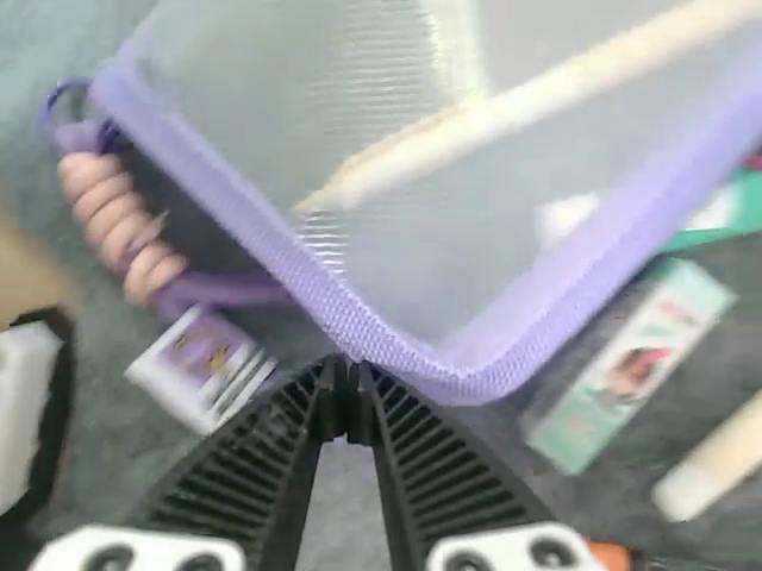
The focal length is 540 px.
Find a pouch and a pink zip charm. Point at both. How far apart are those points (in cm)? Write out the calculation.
Pouch: at (405, 143), depth: about 15.3 cm
Pink zip charm: at (113, 227), depth: about 15.7 cm
Difference across the image: about 8.8 cm
Depth difference = 15.7 - 15.3 = 0.4 cm
Total distance = sqrt(difference across the image^2 + depth difference^2) = sqrt(8.8^2 + 0.4^2) = 8.8 cm
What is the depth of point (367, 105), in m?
0.153
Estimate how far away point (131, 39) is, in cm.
15.8
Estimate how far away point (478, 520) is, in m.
0.083
